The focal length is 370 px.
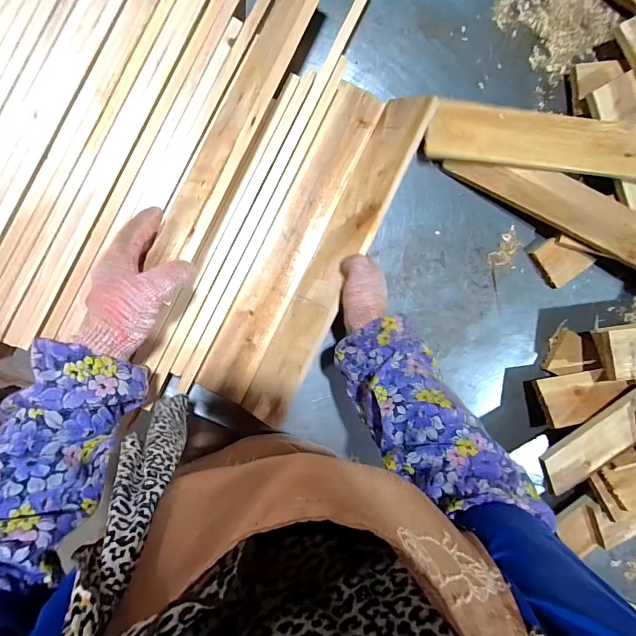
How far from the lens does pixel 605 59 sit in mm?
626

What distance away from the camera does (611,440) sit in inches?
23.76

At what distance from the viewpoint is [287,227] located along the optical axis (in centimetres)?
54.9

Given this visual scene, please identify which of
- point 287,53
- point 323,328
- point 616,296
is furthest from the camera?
point 616,296

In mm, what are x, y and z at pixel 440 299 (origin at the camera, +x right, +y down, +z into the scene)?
(207, -31, 626)

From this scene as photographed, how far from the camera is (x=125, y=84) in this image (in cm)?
44.4

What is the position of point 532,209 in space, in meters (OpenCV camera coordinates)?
(0.359, -0.181, 0.620)

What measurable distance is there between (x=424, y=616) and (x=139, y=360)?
0.407 m

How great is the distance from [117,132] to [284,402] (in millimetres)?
400

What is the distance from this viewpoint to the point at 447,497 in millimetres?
345

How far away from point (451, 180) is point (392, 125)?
0.459ft

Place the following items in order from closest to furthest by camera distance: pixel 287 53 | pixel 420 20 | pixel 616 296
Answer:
1. pixel 287 53
2. pixel 420 20
3. pixel 616 296

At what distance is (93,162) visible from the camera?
17.54 inches

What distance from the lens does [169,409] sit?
1.122 ft

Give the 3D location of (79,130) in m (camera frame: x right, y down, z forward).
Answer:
(-0.283, -0.222, 0.439)

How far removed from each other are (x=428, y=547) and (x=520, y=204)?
581 millimetres

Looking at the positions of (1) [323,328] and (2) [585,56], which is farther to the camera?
(2) [585,56]

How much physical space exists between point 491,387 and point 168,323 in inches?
21.27

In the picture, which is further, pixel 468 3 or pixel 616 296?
pixel 616 296

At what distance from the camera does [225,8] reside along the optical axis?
45.9cm

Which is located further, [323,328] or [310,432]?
[310,432]

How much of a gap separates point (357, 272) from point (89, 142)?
358mm

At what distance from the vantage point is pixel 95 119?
44.1 centimetres
